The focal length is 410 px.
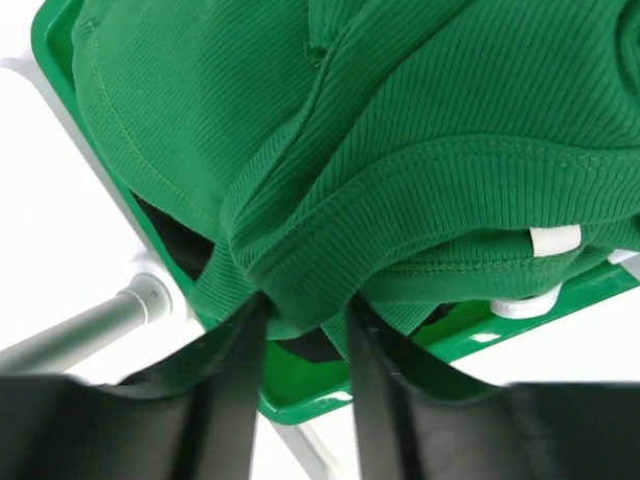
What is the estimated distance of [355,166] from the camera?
9.7 centimetres

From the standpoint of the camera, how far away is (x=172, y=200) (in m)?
0.143

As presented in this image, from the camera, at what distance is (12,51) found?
0.291 m

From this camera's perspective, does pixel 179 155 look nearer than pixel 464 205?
No

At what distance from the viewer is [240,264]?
0.393 feet

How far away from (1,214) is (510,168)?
390mm

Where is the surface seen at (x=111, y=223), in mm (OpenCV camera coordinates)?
(-141, -11, 275)

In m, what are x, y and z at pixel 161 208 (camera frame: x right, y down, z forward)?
(-0.058, -0.011, 0.148)

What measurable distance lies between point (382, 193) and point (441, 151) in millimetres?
16

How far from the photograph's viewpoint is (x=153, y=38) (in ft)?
0.418

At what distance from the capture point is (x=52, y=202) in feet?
1.018

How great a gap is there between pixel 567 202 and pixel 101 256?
31.0 cm

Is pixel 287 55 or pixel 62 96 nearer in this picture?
pixel 287 55

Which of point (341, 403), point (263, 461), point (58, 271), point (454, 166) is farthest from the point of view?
point (58, 271)

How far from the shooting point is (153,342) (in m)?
0.308

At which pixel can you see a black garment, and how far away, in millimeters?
(175,241), 186 millimeters

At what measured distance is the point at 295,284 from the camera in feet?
0.373

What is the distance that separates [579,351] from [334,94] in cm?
20.1
